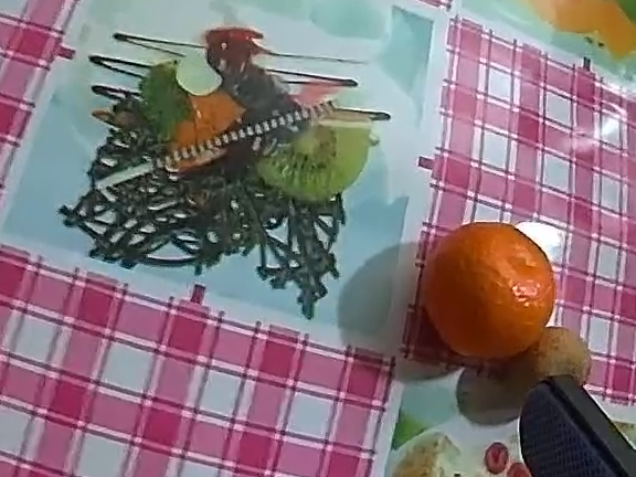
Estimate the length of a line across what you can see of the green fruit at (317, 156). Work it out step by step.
Physical span ≈ 2.2 cm
Endpoints: (300, 131), (341, 192)
Apparent span = sqrt((341 - 300)^2 + (192 - 131)^2) = 73 px
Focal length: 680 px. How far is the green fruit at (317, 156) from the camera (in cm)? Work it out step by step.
Distance = focal length * physical span / apparent span = 680 * 2.2 / 73 = 20.5 cm
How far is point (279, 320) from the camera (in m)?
0.187
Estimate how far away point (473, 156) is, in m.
0.214
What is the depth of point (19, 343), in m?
0.172
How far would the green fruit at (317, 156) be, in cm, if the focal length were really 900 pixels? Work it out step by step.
Distance = focal length * physical span / apparent span = 900 * 2.2 / 73 = 27.1 cm
